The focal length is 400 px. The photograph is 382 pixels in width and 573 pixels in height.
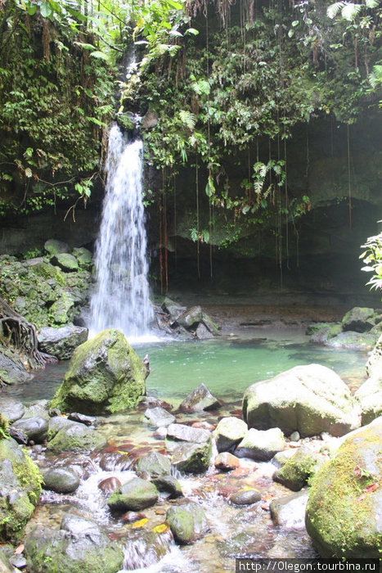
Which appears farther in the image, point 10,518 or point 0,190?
point 0,190

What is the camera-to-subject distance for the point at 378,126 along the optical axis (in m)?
11.6

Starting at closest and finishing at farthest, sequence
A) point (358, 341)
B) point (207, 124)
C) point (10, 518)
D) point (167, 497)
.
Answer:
point (10, 518)
point (167, 497)
point (358, 341)
point (207, 124)

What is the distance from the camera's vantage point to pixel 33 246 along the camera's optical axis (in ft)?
44.7

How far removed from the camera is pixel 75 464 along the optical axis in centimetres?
411

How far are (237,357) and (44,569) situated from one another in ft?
23.6

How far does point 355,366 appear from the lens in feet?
26.2

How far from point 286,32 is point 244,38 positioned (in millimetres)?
1282

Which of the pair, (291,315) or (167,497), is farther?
(291,315)

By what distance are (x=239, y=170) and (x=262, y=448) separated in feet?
35.1

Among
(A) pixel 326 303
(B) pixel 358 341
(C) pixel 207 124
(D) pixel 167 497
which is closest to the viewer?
(D) pixel 167 497

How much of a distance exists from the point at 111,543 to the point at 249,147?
464 inches

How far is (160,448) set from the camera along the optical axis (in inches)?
175

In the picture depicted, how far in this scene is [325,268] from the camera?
15.2 metres

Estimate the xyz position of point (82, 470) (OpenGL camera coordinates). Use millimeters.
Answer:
(-1074, -1813, -3979)

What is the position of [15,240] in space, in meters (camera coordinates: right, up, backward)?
(-5.84, 1.53, -13.38)

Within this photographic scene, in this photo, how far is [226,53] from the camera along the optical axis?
12.6 m

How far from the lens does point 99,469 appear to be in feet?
13.3

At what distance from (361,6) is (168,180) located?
7078 millimetres

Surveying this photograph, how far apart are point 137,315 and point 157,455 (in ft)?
30.1

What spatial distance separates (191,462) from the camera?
394cm

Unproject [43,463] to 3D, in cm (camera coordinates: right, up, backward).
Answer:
(-151, -182, -414)

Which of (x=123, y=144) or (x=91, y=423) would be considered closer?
(x=91, y=423)
